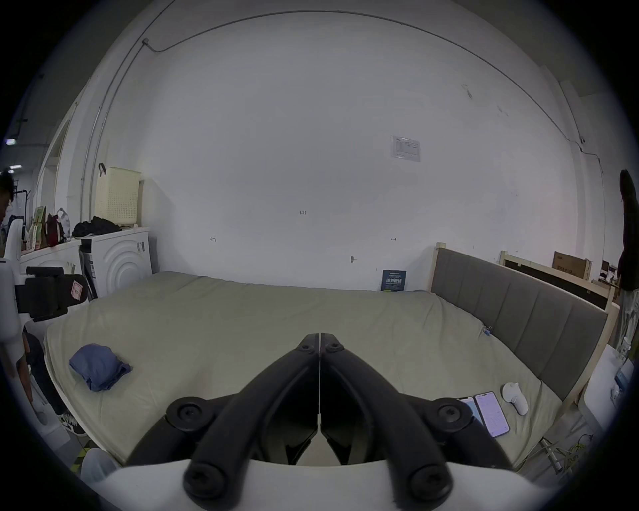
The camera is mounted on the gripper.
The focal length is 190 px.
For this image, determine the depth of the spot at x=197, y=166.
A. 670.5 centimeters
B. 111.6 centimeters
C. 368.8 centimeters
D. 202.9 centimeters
B
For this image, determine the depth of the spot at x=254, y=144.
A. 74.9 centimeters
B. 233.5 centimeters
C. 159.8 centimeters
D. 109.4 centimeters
D
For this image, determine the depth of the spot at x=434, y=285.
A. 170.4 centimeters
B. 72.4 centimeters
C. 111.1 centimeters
C
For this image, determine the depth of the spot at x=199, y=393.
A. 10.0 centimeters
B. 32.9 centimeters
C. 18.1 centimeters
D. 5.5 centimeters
B
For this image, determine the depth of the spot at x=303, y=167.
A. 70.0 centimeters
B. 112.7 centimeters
B
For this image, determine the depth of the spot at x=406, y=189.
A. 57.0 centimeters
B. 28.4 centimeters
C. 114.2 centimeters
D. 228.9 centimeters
C
